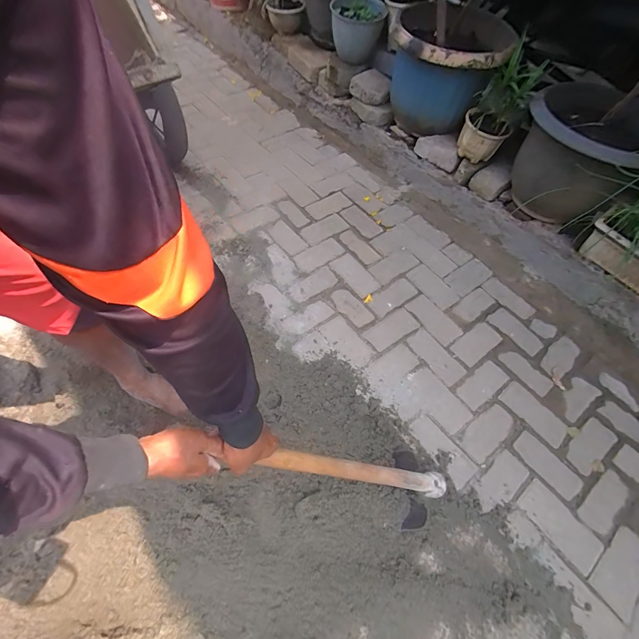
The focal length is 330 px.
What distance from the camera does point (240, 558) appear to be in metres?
0.70

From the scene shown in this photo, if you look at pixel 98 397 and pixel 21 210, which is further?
pixel 98 397

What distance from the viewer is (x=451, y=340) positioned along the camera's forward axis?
1122 mm

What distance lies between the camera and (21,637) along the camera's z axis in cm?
56.3

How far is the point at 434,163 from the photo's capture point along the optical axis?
1.38 metres

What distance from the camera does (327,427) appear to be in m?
0.85

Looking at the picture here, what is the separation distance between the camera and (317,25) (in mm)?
1529

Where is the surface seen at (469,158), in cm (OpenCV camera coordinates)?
(58.2, -62.5, 128.7)

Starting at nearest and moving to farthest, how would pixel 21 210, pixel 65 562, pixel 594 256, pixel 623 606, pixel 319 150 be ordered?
pixel 21 210, pixel 65 562, pixel 623 606, pixel 594 256, pixel 319 150

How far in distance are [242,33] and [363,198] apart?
1.32 meters

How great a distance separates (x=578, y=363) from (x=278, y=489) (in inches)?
40.22

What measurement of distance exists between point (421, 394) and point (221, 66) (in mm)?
2155

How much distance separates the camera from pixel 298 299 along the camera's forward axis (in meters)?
1.20

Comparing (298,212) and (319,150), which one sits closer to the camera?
(298,212)

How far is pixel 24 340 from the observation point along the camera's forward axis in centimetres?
99.9

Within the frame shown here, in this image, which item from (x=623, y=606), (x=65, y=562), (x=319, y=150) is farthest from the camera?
(x=319, y=150)

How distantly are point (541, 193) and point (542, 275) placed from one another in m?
0.32

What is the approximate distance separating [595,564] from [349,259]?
1112 millimetres

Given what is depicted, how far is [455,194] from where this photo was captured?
54.22 inches

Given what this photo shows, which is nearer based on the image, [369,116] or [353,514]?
[353,514]

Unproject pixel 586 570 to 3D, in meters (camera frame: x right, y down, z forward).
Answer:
(0.637, 0.598, 0.791)

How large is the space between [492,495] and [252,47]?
93.42 inches

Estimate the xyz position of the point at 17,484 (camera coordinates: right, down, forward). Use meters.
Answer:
(-0.269, 0.147, 0.296)
